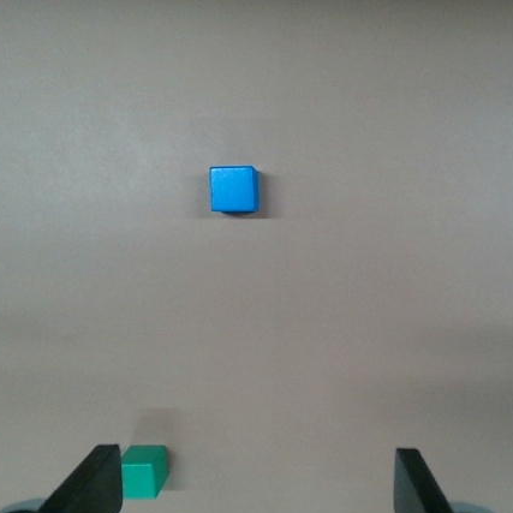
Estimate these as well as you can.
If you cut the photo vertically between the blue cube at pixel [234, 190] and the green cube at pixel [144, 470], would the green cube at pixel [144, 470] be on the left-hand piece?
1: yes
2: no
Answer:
1
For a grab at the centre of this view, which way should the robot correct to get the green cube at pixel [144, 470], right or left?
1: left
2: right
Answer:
1
